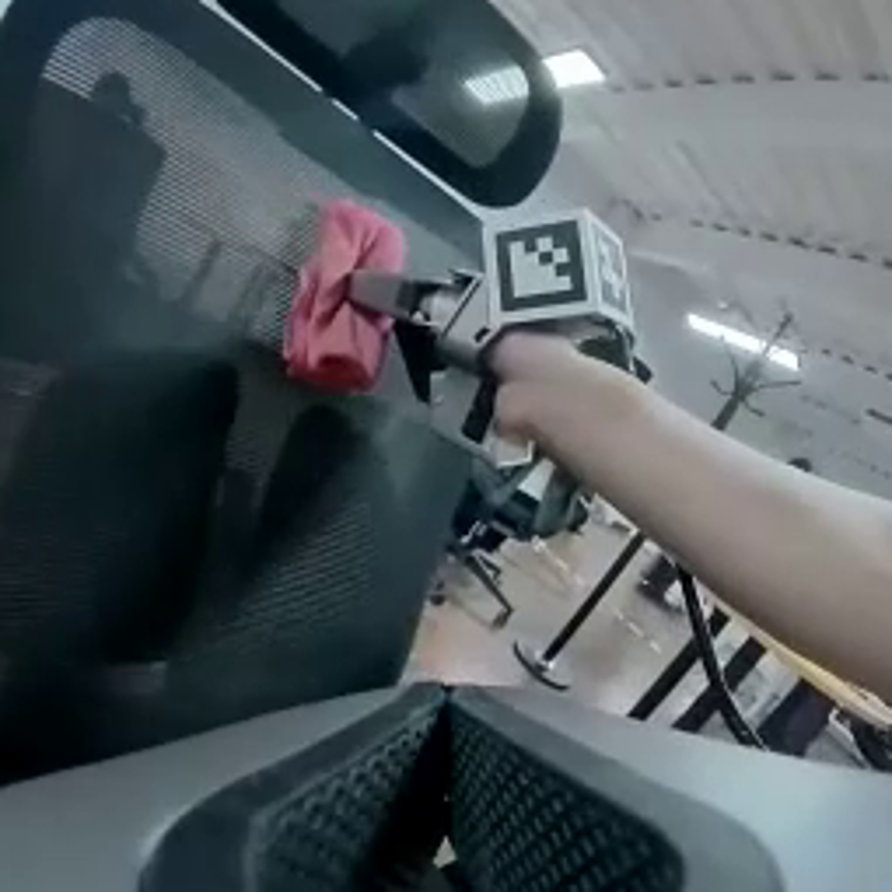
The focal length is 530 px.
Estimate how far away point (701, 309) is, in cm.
433.2
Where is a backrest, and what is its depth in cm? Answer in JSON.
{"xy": [131, 540], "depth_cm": 29.4}
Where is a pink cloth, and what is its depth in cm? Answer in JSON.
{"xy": [334, 341], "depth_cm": 35.6}
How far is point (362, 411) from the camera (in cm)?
40.4
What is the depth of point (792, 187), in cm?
267.8
